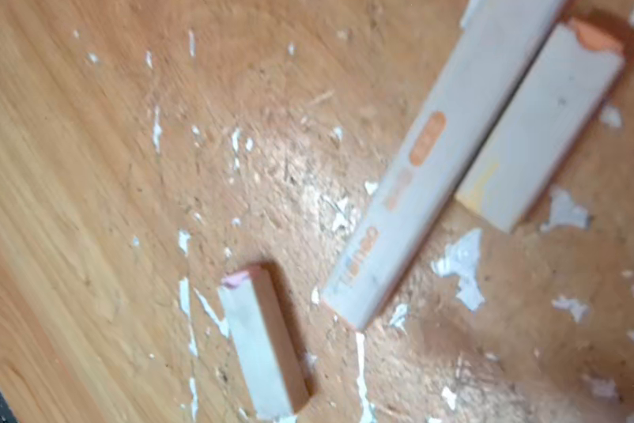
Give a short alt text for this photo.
Pale bars on a worn wooden surface

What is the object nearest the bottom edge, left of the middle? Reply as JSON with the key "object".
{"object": "short pale block with a pinkish end"}

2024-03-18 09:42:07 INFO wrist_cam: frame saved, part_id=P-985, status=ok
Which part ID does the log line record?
The log line records part ID P-985.

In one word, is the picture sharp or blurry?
Blurry

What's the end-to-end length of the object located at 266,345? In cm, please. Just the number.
3.8

